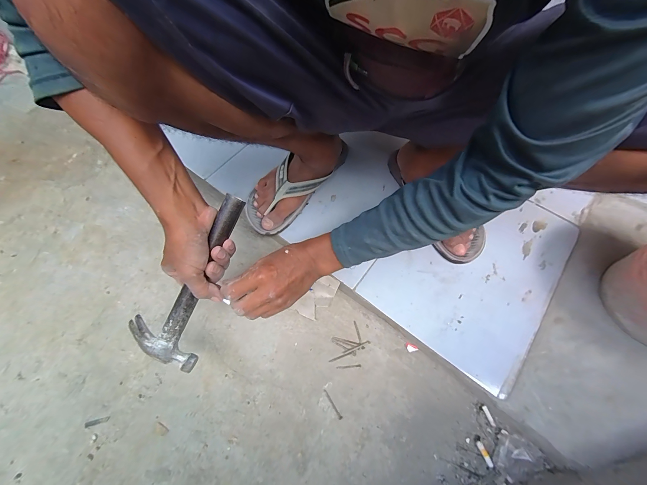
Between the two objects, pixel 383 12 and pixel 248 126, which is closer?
pixel 383 12

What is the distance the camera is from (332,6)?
0.241m

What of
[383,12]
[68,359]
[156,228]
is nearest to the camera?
[383,12]

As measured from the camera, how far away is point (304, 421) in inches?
17.28

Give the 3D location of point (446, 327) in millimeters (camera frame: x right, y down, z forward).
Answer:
(212, 147, 470)

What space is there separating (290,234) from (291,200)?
0.228 ft

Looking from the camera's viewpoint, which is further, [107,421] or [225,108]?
[107,421]

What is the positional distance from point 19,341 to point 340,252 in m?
0.597

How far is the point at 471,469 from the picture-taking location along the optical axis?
0.417 m

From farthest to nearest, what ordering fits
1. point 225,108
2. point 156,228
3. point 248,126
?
point 156,228 > point 248,126 > point 225,108

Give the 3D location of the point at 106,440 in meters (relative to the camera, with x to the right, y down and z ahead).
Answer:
(-0.336, 0.307, 0.424)

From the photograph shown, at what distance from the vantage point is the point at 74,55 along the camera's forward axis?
180 mm

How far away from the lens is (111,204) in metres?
0.604

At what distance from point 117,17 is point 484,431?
0.645 m

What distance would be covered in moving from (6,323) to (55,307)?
8.1 cm

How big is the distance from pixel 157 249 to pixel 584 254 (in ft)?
2.793

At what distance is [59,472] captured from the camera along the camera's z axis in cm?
40.6

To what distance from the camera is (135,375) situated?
0.464m

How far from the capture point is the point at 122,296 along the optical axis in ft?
1.715

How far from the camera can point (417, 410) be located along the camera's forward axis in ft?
1.470

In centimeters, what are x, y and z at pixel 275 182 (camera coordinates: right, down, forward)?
(-9.6, -12.0, 54.5)

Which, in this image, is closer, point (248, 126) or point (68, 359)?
point (248, 126)

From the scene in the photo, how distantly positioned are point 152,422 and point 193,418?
6.3 cm
